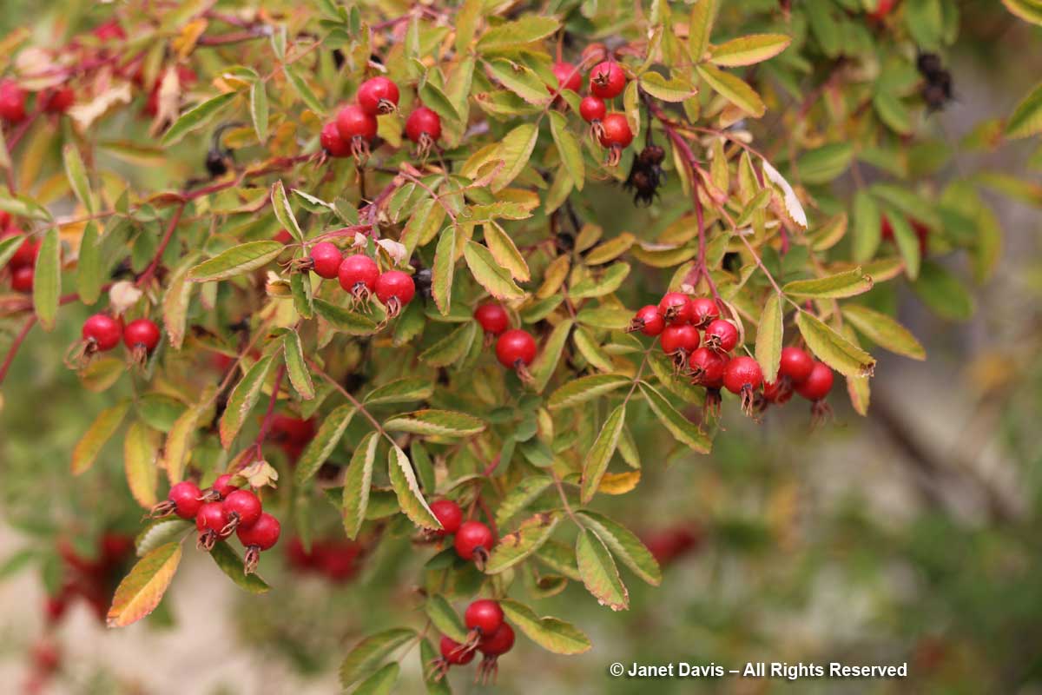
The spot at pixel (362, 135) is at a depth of 37 centimetres.
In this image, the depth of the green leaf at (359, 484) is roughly 36 centimetres.
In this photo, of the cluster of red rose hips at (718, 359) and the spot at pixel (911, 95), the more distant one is the spot at pixel (911, 95).
